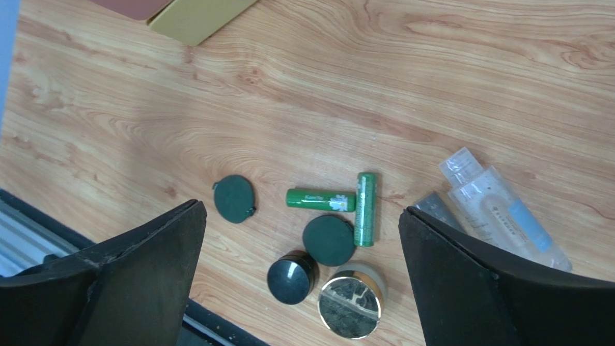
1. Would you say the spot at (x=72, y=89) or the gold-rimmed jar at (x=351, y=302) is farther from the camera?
Of the two, the spot at (x=72, y=89) and the gold-rimmed jar at (x=351, y=302), the farther is the spot at (x=72, y=89).
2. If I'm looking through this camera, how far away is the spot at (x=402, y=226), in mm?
The spot at (x=402, y=226) has a depth from the camera of 143 millimetres.
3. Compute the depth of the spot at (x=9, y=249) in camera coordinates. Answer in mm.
In camera coordinates, the spot at (x=9, y=249) has a depth of 516 millimetres.
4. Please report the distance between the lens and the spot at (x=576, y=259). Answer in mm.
Looking through the camera, the spot at (x=576, y=259) is about 269 millimetres away.
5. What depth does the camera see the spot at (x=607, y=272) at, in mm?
The camera sees the spot at (x=607, y=272) at a depth of 262 millimetres.
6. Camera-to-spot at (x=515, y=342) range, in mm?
The distance between the lens and the spot at (x=515, y=342) is 68 millimetres.
